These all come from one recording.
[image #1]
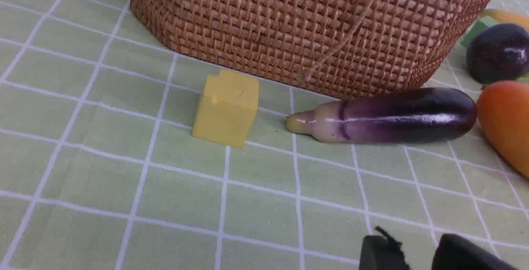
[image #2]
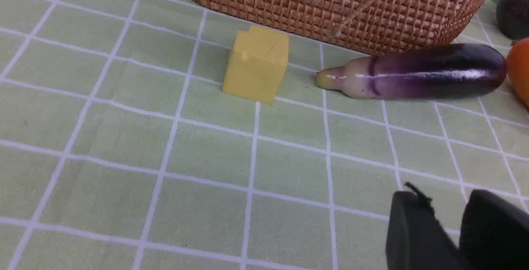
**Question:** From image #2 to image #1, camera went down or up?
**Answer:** up

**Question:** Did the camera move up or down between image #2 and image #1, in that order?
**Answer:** up

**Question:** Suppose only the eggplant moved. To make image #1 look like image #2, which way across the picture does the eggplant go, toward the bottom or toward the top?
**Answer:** toward the top

